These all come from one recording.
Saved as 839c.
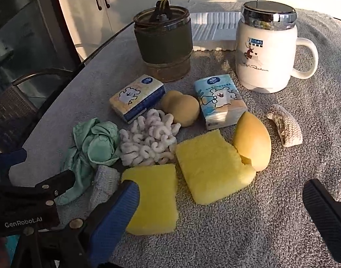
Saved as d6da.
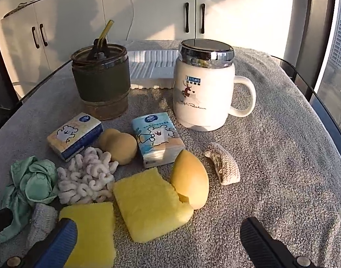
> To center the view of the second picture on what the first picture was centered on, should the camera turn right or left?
left
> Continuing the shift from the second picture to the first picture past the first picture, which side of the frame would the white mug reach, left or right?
right
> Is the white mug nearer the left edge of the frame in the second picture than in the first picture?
yes
